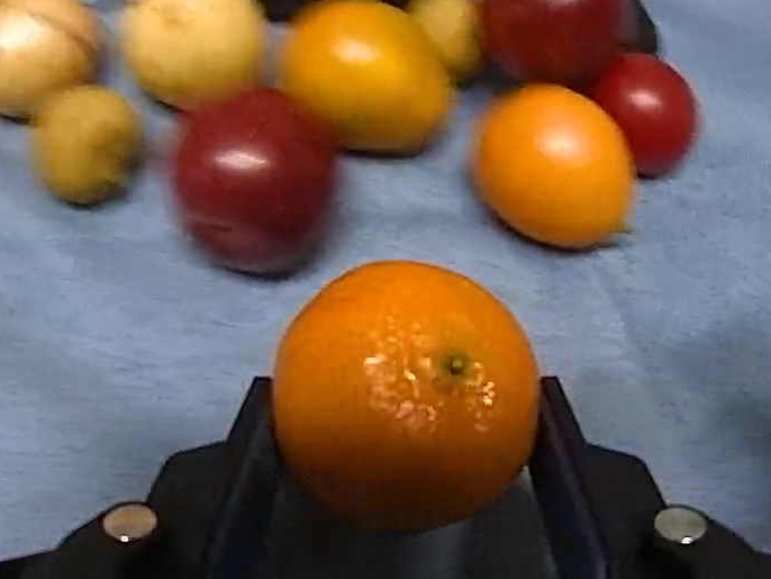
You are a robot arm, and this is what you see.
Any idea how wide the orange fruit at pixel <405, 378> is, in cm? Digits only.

4.1

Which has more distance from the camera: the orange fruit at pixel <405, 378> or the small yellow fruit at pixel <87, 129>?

small yellow fruit

